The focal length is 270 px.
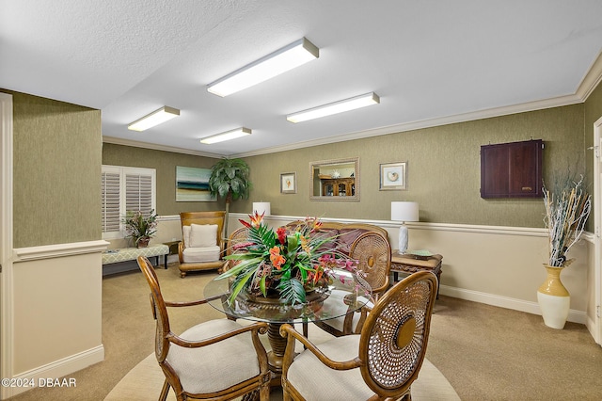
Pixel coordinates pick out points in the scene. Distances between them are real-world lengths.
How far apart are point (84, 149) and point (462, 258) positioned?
445 centimetres

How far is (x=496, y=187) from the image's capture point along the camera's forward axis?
3408 millimetres

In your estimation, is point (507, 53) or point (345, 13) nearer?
point (345, 13)

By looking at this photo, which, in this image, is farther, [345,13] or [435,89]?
[435,89]

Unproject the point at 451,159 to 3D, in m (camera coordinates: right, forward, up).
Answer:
(2.11, 3.77, 0.58)

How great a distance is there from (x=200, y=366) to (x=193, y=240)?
13.5 feet

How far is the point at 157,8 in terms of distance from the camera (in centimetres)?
122

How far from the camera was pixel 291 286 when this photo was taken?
5.26 feet

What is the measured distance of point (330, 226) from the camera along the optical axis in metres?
4.77

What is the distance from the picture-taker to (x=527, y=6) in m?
1.58

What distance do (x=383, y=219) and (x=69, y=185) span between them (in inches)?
156

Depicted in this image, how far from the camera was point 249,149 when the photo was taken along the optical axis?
20.1ft

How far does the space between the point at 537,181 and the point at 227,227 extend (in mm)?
6075

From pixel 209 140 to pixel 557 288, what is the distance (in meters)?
5.38

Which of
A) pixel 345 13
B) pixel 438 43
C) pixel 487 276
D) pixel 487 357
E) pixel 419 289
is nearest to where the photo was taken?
pixel 419 289

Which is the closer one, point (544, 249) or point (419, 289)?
point (419, 289)

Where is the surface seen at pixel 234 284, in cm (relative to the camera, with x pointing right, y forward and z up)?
(-41, 168, -53)

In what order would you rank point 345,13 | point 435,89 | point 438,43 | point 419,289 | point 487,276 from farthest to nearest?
point 487,276, point 435,89, point 438,43, point 345,13, point 419,289

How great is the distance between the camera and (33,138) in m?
2.03

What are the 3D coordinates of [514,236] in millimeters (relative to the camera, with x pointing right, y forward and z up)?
(2651, 3326, -449)

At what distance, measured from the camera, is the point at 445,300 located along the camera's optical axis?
3617 millimetres

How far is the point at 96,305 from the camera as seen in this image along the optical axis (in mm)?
2312

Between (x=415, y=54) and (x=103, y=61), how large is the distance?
85.8 inches
